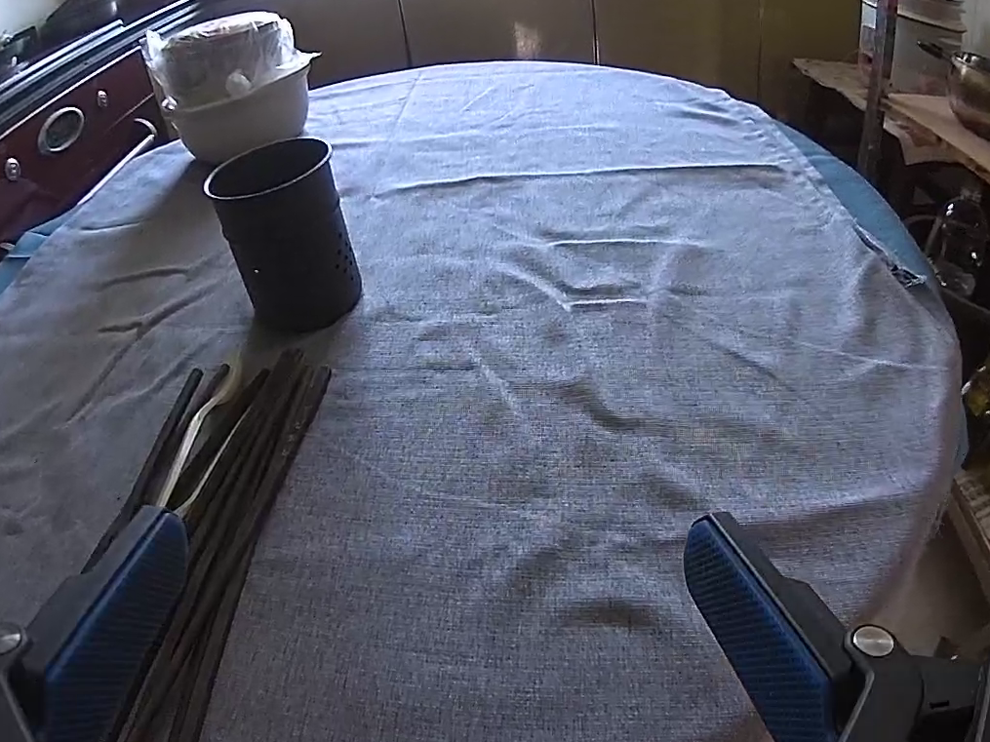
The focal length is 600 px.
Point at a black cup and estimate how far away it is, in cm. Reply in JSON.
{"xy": [276, 201], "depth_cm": 31.8}
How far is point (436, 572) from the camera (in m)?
0.241
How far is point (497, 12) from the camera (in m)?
1.180
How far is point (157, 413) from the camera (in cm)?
34.2
